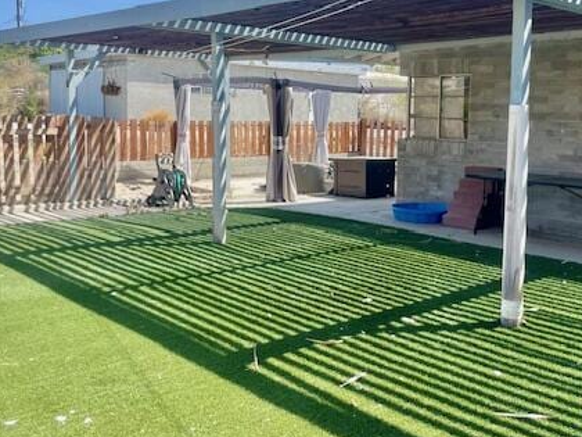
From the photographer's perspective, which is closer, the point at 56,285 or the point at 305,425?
the point at 305,425

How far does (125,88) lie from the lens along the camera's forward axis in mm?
15981

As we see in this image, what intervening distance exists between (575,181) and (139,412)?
6.10 m

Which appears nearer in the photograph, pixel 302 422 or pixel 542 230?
pixel 302 422

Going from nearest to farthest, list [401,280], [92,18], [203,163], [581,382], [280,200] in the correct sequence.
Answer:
[581,382]
[401,280]
[92,18]
[280,200]
[203,163]

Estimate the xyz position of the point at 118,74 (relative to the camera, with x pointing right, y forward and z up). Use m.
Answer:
(-4.13, 16.00, 3.47)

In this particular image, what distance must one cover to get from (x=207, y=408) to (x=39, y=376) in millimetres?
1058

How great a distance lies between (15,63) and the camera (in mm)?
23405

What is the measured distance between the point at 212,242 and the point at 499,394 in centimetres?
463

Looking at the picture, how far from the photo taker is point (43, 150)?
10357mm

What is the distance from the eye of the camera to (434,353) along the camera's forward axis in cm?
417

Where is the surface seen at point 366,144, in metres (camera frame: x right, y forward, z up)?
(1.93, 16.80, 1.88)

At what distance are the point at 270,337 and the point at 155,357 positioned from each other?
757 millimetres

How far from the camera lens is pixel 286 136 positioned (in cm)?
1116

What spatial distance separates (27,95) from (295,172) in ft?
42.8

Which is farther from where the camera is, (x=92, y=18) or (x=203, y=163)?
(x=203, y=163)

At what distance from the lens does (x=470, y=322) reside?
15.6ft

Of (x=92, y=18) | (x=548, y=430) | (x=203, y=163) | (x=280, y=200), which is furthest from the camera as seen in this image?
(x=203, y=163)

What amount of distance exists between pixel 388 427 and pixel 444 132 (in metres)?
7.29

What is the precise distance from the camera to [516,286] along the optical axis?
4.60 m

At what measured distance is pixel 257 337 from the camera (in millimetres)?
4414

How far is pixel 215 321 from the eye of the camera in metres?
4.75

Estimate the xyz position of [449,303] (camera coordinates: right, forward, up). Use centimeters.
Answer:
(126, 524, -67)
